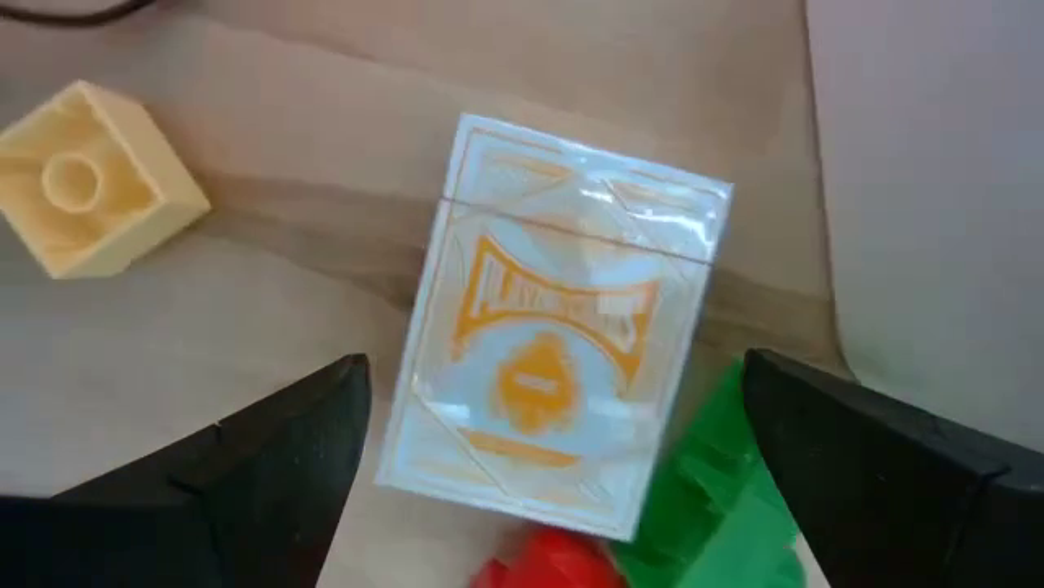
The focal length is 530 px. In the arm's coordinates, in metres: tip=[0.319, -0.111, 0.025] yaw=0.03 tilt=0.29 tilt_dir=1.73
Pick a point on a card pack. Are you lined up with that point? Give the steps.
Card pack: at (555, 335)
Where the gripper would land: (567, 363)
Gap right in the image ≈ -0.003 m
Gap up in the image ≈ 0.006 m
Image right, in the arm's axes = (cos(yaw), sin(yaw)) = (cos(0.03), sin(0.03)) = (1.000, 0.030)
Image up, in the arm's axes = (-sin(yaw), cos(yaw)) = (-0.030, 1.000)
Move = gap right × image right + gap up × image up = -0.003 × (1.000, 0.030) + 0.006 × (-0.030, 1.000) = (-0.003, 0.006) m
Target = tip + move = (0.319, -0.111) + (-0.003, 0.006) = (0.316, -0.105) m
Distance to move = √((-0.003)² + 0.006²) = 0.007 m
Lined up (within 0.02 m)? 0.007 < 0.02, so yes
